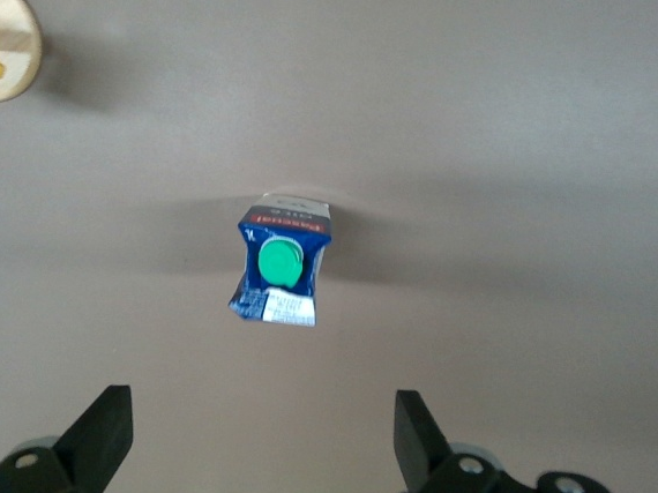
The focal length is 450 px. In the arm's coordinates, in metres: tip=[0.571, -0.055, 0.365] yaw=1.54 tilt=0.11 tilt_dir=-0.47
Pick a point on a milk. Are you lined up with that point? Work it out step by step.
Milk: pixel (282, 264)
Going straight down, the gripper lands at: (288, 287)
Error right in the picture ≈ -0.004 m
Error up in the picture ≈ 0.019 m
Picture right, in the arm's axes = (cos(yaw), sin(yaw)) = (cos(1.54), sin(1.54)) = (0.031, 1.000)
Picture up, in the arm's axes = (-sin(yaw), cos(yaw)) = (-1.000, 0.031)
Move = error right × picture right + error up × picture up = -0.004 × (0.031, 1.000) + 0.019 × (-1.000, 0.031) = (-0.019, -0.003) m
New position = tip + move = (0.571, -0.055) + (-0.019, -0.003) = (0.552, -0.058) m
Length of the move = √((-0.019)² + (-0.003)²) = 0.019 m
Lined up (within 0.02 m)? 0.019 < 0.02, so yes
